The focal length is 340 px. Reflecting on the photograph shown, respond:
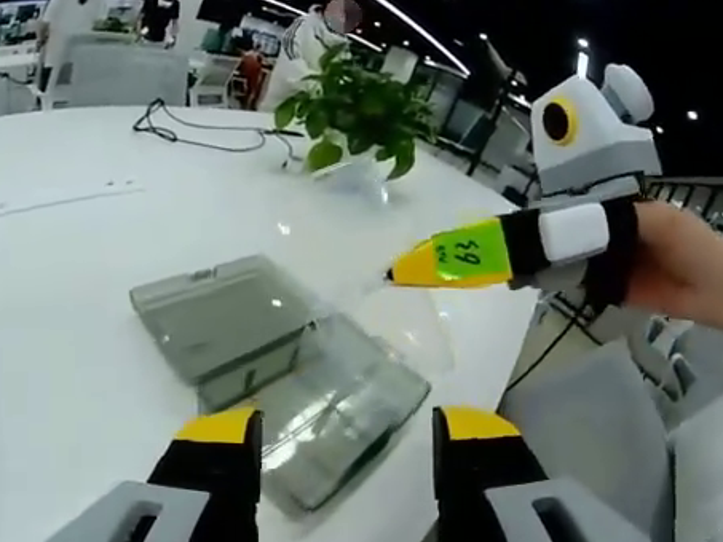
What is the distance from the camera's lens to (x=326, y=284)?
16.96 inches

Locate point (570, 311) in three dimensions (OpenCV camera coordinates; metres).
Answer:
(1.926, 0.383, 2.653)

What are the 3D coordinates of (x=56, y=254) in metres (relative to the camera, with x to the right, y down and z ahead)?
(-0.342, -0.016, 0.262)

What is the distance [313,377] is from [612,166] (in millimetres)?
285

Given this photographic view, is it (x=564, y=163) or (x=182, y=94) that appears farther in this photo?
(x=182, y=94)

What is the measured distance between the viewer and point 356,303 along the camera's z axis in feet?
1.38

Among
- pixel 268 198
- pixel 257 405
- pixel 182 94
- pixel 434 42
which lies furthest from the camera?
pixel 434 42

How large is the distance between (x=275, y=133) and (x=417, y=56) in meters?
4.93

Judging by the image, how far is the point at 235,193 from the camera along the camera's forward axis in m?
0.54

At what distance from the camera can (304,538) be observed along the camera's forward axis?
0.568 feet

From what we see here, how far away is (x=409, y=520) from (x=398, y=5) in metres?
5.67

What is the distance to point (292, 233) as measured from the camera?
50.5 cm

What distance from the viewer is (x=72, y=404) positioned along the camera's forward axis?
0.549 feet

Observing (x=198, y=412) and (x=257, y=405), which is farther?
(x=257, y=405)

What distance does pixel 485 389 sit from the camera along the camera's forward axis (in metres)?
0.37

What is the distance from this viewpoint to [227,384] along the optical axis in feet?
0.75

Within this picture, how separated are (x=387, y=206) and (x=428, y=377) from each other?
0.50 meters

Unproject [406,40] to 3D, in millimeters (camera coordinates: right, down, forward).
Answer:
(782, -3762, 4546)

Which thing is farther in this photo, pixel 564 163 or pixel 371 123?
pixel 371 123

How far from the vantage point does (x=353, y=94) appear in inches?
24.75

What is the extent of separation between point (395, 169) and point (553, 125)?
1.850 feet

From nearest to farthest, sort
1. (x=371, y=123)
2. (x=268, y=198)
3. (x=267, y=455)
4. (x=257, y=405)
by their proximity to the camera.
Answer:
(x=267, y=455) < (x=257, y=405) < (x=268, y=198) < (x=371, y=123)

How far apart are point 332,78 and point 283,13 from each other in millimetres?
5286
